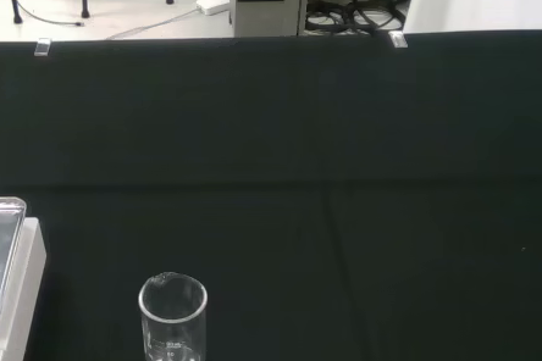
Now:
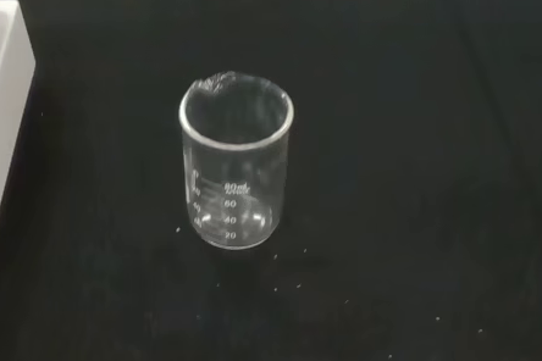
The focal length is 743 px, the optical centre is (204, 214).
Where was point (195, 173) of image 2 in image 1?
[149, 335]
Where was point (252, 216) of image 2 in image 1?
[188, 359]
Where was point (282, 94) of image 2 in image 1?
[201, 287]
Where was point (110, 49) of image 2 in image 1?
[97, 243]
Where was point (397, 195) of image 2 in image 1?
[281, 345]
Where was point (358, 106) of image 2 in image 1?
[260, 284]
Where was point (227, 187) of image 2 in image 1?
[168, 344]
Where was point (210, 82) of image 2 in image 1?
[158, 278]
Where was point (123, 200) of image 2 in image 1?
[104, 350]
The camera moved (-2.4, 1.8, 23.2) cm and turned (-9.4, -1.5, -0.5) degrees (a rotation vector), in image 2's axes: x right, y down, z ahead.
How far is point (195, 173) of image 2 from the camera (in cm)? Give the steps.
Same point in image 1: (149, 335)
Lens distortion: small
With the camera's turn undone = (149, 335) rotated by (9.4, 1.5, 0.5) degrees = (169, 212)
Parallax in y = 212 - 173 = 39 px
Pixels from centre = 212 - 214 = -2 px
Depth = (focal length * move down - pixels from centre * move ahead) / parallax = (743 * 1.8 - (-2) * 23.2) / 39 = (1337.4 - (-46.4)) / 39 = 1383.8 / 39 = 35.5 cm
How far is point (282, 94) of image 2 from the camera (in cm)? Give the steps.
Same point in image 1: (201, 287)
Lens distortion: small
With the camera's turn undone = (201, 287) rotated by (9.4, 1.5, 0.5) degrees = (220, 165)
Parallax in y = 165 - 94 = 71 px
Pixels from centre = 165 - 214 = -49 px
Depth = (focal length * move down - pixels from centre * move ahead) / parallax = (743 * 1.8 - (-49) * 23.2) / 71 = (1337.4 - (-1136.8)) / 71 = 2474.2 / 71 = 34.8 cm
